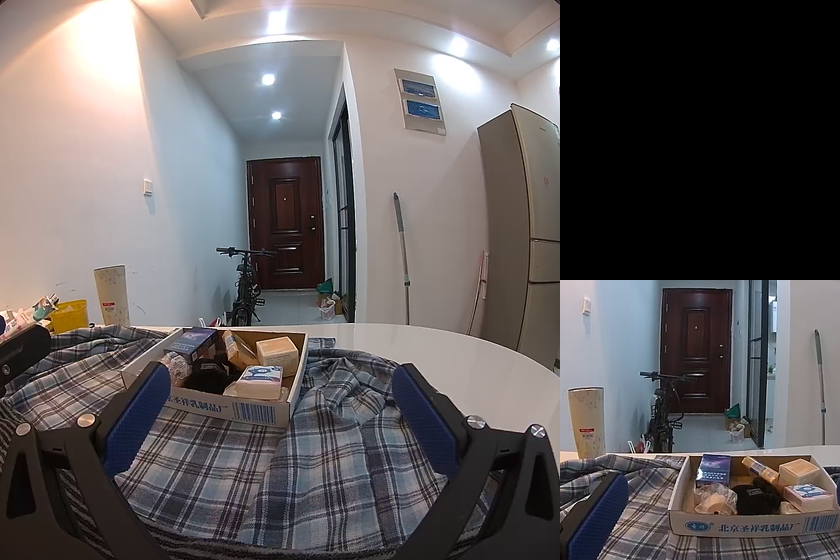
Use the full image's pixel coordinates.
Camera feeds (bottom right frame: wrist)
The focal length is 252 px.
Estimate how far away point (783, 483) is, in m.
0.404
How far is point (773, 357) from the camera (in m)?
2.675
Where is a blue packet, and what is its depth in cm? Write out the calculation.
Location: (714, 470)
Endpoints: (698, 468), (729, 470)
Size in pixels = √((729 − 698)² + (470 − 468)²) = 31 px
Physical size ≈ 5.1 cm
Depth = focal length × physical size ÷ size in pixels = 252 × 5.1 ÷ 31 = 41.5 cm
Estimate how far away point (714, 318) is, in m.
4.143
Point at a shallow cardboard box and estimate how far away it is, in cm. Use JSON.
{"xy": [754, 523], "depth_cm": 28.4}
